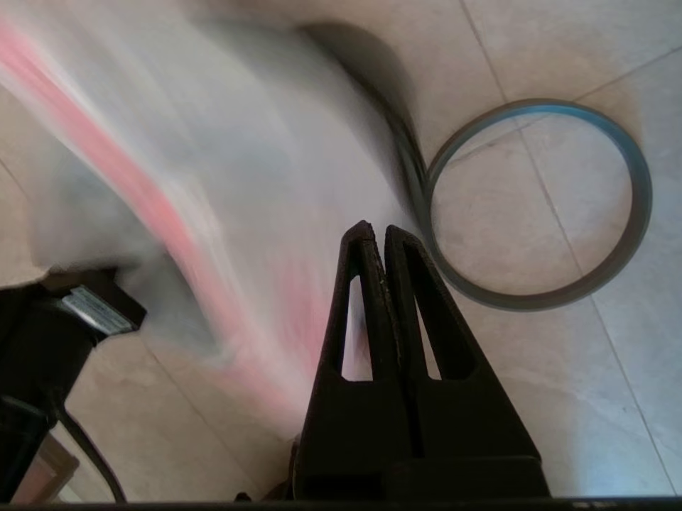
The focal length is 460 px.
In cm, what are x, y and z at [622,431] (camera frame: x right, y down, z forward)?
(40.0, 25.1, 63.7)

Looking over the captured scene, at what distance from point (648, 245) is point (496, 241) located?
0.575 feet

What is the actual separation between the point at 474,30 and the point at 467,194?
0.579ft

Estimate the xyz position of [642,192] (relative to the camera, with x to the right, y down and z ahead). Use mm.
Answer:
(333, -70, 497)

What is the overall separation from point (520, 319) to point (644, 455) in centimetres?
29.7

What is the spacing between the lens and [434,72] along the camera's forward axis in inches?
19.41

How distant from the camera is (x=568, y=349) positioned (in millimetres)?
600

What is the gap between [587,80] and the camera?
0.47 metres

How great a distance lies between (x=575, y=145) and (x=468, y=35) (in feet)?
0.56

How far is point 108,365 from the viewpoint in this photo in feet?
2.44

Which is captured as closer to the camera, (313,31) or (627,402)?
(313,31)

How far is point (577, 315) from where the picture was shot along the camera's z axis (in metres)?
0.58

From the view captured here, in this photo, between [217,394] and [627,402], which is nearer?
[627,402]

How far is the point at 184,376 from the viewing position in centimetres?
72.5

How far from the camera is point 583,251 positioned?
0.55 metres

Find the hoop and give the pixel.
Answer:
(537, 206)

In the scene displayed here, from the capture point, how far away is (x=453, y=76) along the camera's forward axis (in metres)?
0.49

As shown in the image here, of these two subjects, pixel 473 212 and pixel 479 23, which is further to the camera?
pixel 473 212
